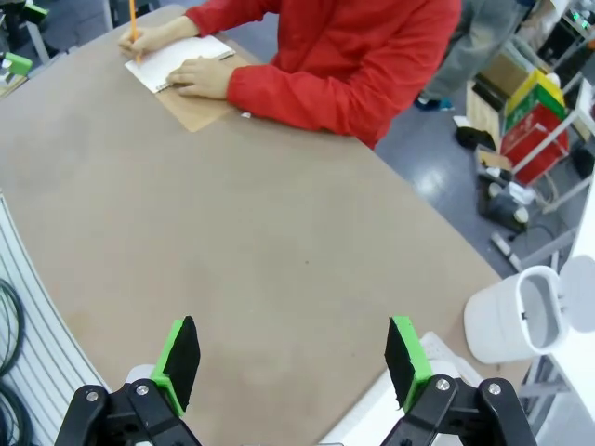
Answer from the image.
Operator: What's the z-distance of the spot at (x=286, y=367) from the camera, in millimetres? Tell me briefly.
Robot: Looks like 441mm.
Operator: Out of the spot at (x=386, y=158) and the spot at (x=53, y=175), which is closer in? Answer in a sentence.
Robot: The spot at (x=53, y=175) is in front.
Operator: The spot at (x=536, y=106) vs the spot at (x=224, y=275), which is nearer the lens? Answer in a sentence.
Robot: It's the spot at (x=224, y=275).
